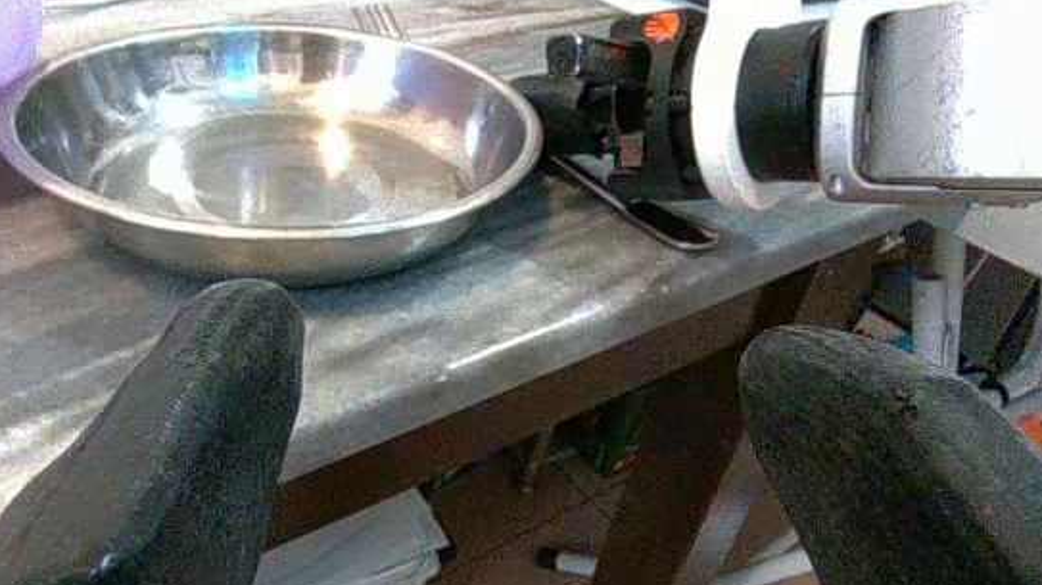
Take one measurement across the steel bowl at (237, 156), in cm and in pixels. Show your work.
True size ~ 14.6 cm
Endpoints: (4, 156), (538, 156)
Size in the image = 538 - 4 = 534 px
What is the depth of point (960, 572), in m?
0.064
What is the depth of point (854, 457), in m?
0.078
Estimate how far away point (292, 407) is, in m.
0.100
